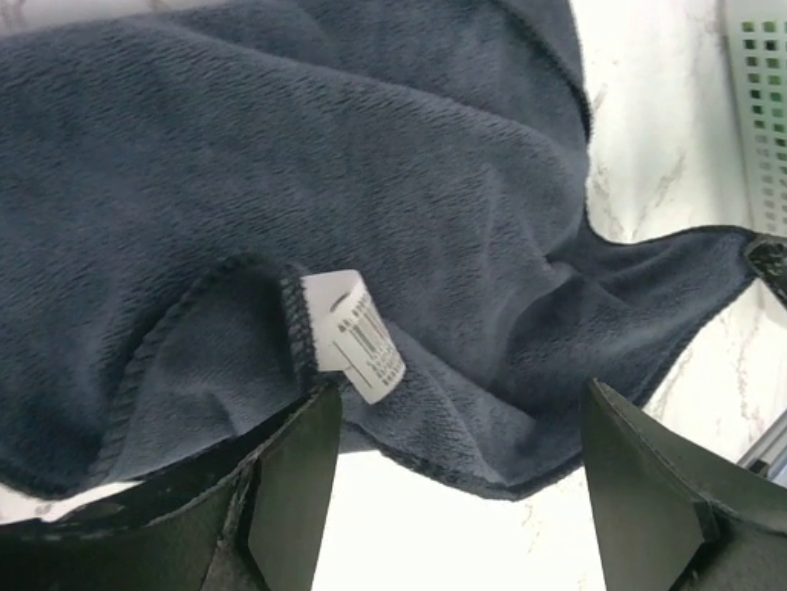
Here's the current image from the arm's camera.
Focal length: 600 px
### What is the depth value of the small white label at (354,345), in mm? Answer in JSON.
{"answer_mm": 153}

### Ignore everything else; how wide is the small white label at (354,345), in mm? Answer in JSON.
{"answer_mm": 18}

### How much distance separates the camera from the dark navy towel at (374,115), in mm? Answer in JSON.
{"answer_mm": 168}

